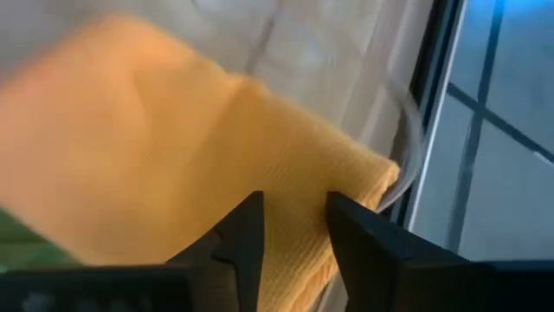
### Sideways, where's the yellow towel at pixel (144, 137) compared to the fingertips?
Left 6.9 centimetres

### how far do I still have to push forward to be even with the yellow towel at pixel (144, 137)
2.6 centimetres

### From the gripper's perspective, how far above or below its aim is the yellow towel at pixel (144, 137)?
Up 1.9 centimetres

